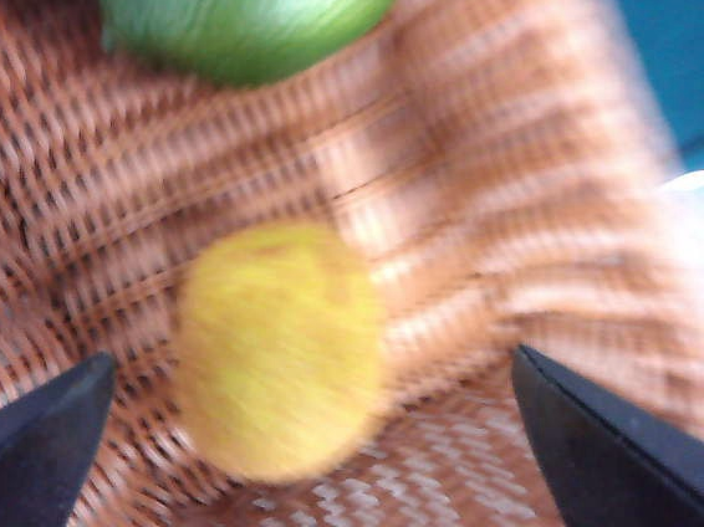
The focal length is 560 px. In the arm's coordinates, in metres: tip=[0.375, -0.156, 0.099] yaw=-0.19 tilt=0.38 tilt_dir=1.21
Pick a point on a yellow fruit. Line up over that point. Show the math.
Yellow fruit: pixel (277, 352)
Spot straight below the gripper: (316, 353)
Gap right in the image ≈ -0.009 m
Gap up in the image ≈ 0.000 m
Image right, in the arm's axes = (cos(yaw), sin(yaw)) = (cos(-0.19), sin(-0.19)) = (0.982, -0.189)
Image up, in the arm's axes = (-sin(yaw), cos(yaw)) = (0.189, 0.982)
Move = gap right × image right + gap up × image up = -0.009 × (0.982, -0.189) + 0.000 × (0.189, 0.982) = (-0.009, 0.002) m
Goal = tip + move = (0.375, -0.156) + (-0.009, 0.002) = (0.366, -0.154) m
Distance to move = √((-0.009)² + 0.002²) = 0.009 m
Lined up before moving (within 0.02 m)? 0.009 < 0.02, so yes
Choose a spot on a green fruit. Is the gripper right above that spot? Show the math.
Green fruit: pixel (244, 0)
Spot straight below the gripper: (316, 353)
Gap right in the image ≈ -0.016 m
Gap up in the image ≈ 0.084 m
Image right, in the arm's axes = (cos(yaw), sin(yaw)) = (cos(-0.19), sin(-0.19)) = (0.982, -0.189)
Image up, in the arm's axes = (-sin(yaw), cos(yaw)) = (0.189, 0.982)
Move = gap right × image right + gap up × image up = -0.016 × (0.982, -0.189) + 0.084 × (0.189, 0.982) = (0.000, 0.086) m
Goal = tip + move = (0.375, -0.156) + (0.000, 0.086) = (0.375, -0.070) m
Distance to move = √(0.000² + 0.086²) = 0.086 m
Lined up (within 0.02 m)? 0.086 ≥ 0.02, so no
